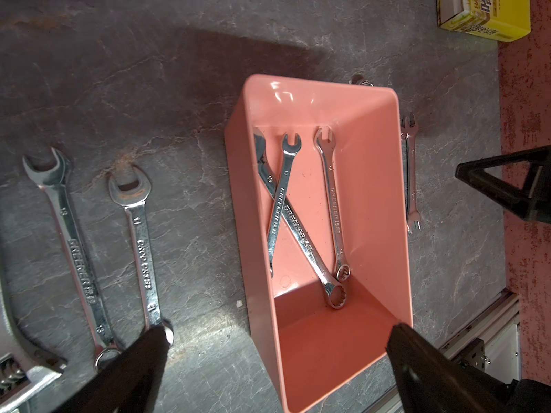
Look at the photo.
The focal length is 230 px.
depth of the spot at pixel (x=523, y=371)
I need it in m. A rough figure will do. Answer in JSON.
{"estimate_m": 0.60}
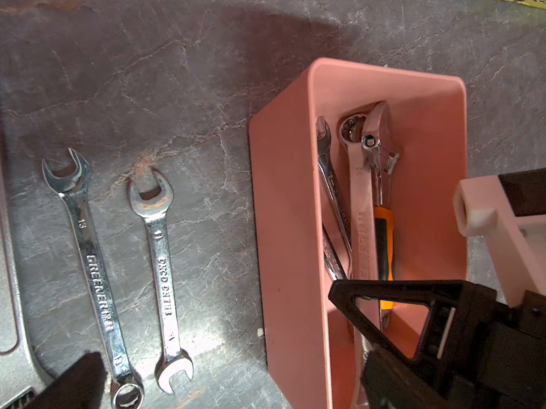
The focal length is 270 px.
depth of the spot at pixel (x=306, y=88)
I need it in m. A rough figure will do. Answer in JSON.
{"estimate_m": 0.15}
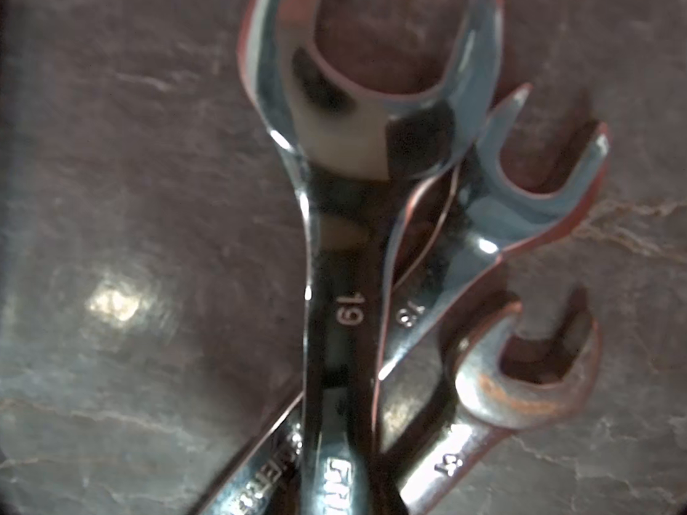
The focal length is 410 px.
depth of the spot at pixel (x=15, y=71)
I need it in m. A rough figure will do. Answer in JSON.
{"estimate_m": 0.07}
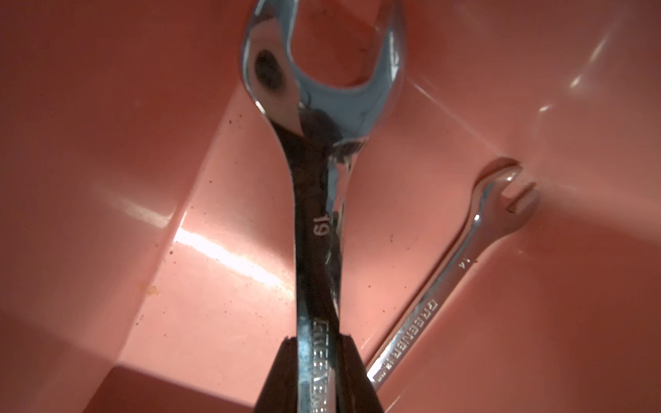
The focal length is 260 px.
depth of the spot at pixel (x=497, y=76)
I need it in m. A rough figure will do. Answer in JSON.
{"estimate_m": 0.10}
